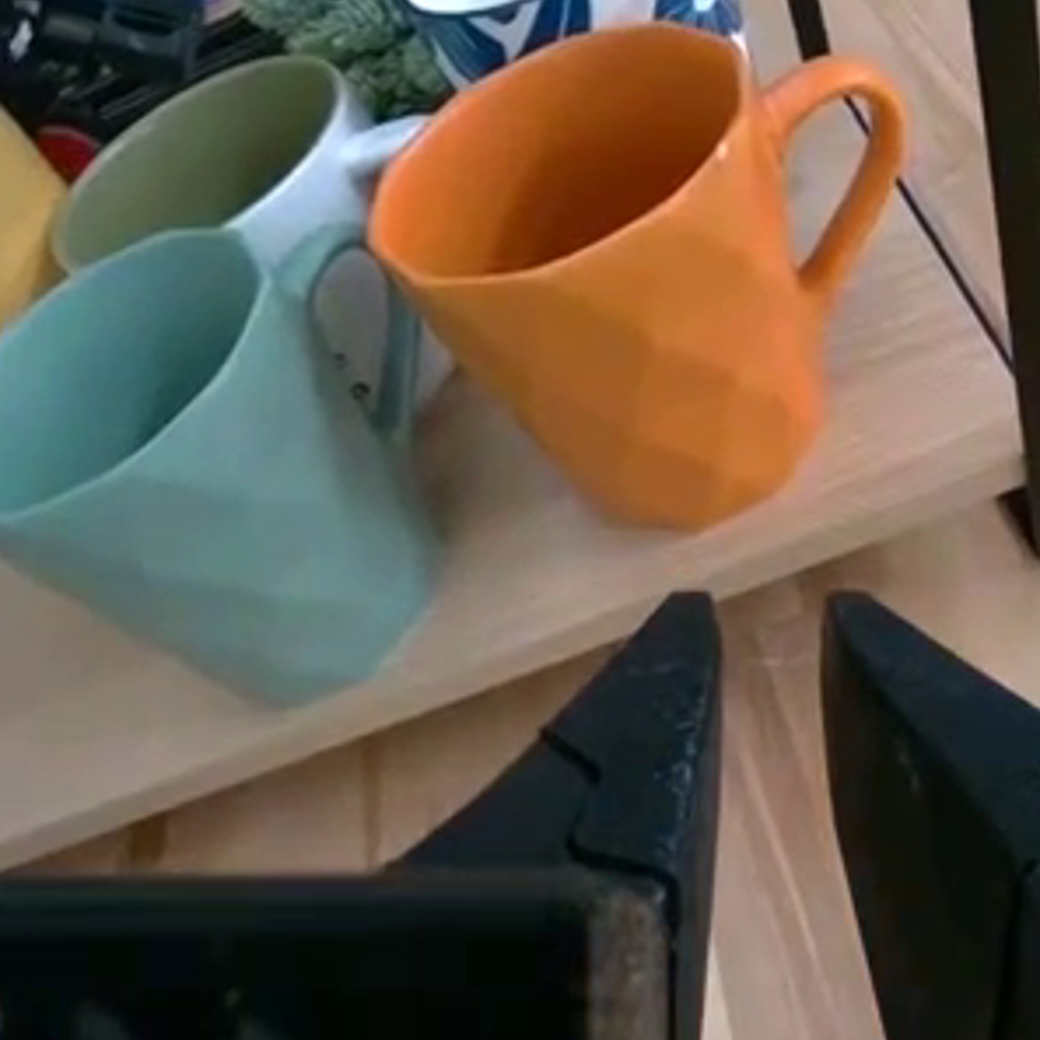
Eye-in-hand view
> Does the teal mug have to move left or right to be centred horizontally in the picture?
right
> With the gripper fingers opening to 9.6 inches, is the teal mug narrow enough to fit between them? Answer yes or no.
yes
